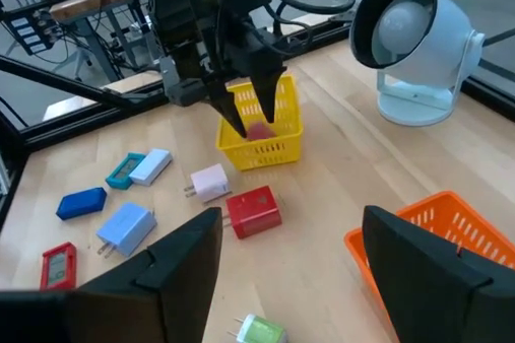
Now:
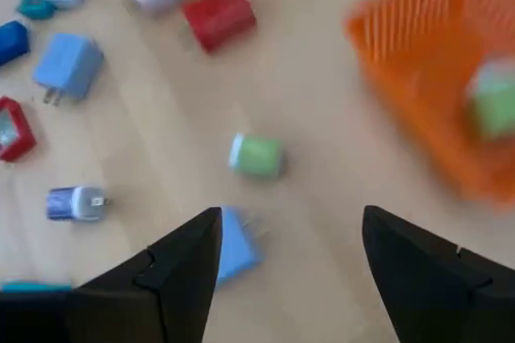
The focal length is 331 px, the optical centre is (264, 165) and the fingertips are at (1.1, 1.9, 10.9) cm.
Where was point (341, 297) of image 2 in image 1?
out of view
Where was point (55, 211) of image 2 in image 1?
out of view
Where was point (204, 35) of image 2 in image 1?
[239, 224]
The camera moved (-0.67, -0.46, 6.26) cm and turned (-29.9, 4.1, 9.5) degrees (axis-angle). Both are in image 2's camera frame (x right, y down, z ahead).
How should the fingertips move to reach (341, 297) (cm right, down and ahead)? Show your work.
Match in image 1: out of view, so can't triangulate
Depth by eye ≈ 22.8 cm
Right of the camera = (x − centre x) × depth / focal length = (341 − 264) × 22.8 / 331 = 5.3 cm
Down from the camera = (y − centre y) × depth / focal length = (297 − 165) × 22.8 / 331 = 9.1 cm
Offset = (right, down, depth) − fingertips = (5.3, 9.1, 22.8) − (1.1, 1.9, 10.9) = (4.2, 7.2, 11.9) cm
Between the fingers? no
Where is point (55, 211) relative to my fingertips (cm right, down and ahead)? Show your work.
Match in image 1: out of view, so can't triangulate
Depth by eye ≈ 27.5 cm
Right of the camera ≈ -17.6 cm
Down from the camera ≈ 3.9 cm
Offset = (right, down, depth) − fingertips = (-17.6, 3.9, 27.5) − (1.1, 1.9, 10.9) = (-18.7, 2.0, 16.6) cm
Between the fingers? no
